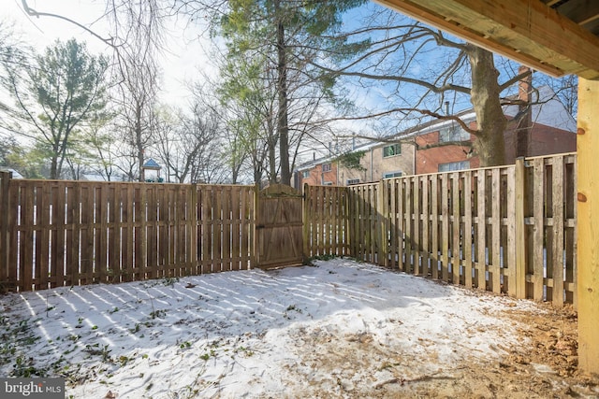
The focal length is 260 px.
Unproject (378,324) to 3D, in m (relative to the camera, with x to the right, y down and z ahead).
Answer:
(0.86, 1.36, 2.82)

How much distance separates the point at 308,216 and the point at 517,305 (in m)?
3.91

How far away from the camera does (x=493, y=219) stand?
376 cm

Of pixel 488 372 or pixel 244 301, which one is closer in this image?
pixel 488 372

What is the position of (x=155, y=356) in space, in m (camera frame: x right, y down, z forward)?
(-1.25, 1.36, 2.26)

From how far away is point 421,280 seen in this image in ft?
14.4

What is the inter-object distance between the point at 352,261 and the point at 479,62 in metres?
5.08

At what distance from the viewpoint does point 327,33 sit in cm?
536

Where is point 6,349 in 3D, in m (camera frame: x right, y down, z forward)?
(-2.64, 1.36, 2.35)

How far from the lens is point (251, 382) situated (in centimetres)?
192

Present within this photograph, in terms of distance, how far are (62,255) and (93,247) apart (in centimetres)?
38

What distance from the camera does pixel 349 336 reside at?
8.50 ft

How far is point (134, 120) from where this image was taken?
11.2ft

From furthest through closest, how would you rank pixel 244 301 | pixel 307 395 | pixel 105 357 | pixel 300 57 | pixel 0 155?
pixel 0 155 → pixel 300 57 → pixel 244 301 → pixel 105 357 → pixel 307 395

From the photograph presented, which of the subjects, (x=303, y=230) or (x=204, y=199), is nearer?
(x=204, y=199)

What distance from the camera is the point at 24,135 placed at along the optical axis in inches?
522

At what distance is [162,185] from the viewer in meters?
4.64

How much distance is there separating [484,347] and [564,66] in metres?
2.33

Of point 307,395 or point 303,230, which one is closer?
point 307,395

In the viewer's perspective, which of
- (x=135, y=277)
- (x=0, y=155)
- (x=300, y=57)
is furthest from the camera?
(x=0, y=155)

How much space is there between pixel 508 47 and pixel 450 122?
12.9 meters

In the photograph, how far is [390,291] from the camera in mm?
3916

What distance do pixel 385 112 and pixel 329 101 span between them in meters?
3.23
